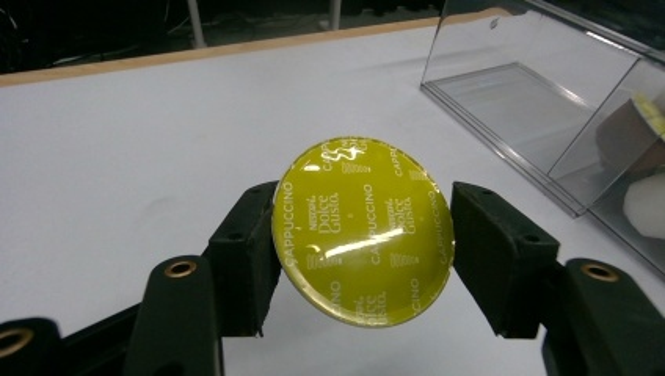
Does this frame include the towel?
No.

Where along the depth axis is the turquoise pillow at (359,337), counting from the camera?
Not in frame.

How far is pixel (287,298) from where the picture was taken?
Approximately 22.3 centimeters.

Range to the yellow capsule at (361,231)?
Approximately 9.2 centimeters.

